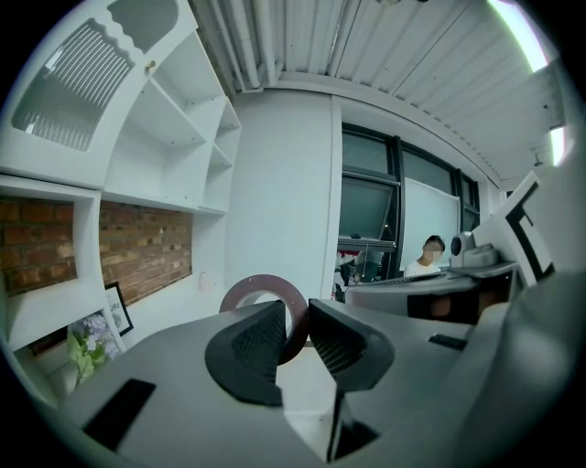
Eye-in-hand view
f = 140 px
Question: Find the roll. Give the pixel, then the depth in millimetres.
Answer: (240, 292), 99mm

